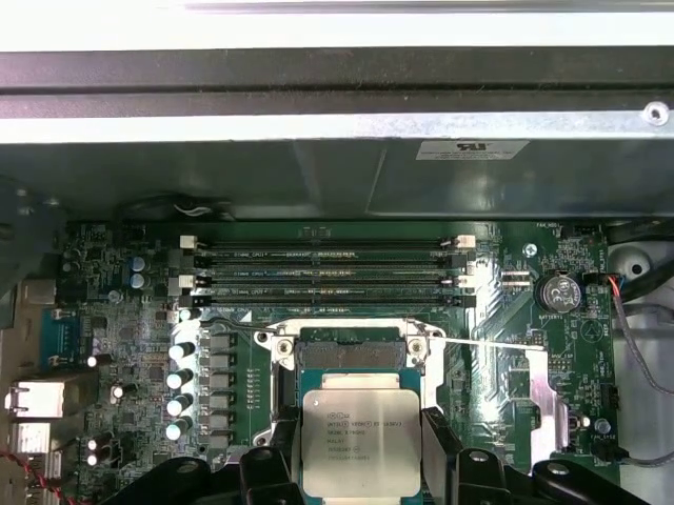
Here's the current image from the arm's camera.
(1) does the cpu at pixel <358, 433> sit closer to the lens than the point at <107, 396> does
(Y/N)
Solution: Y
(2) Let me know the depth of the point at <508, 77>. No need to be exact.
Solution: Around 8 cm.
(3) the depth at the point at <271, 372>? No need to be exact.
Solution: Estimated at 22 cm.
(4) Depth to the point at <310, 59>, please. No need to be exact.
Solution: That's 8 cm.
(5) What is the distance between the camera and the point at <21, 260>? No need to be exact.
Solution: The point at <21, 260> sits about 17 cm away.
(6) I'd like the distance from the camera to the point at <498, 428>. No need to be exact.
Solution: 22 cm or so.
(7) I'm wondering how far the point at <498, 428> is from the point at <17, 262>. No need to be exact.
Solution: Estimated: 24 cm.
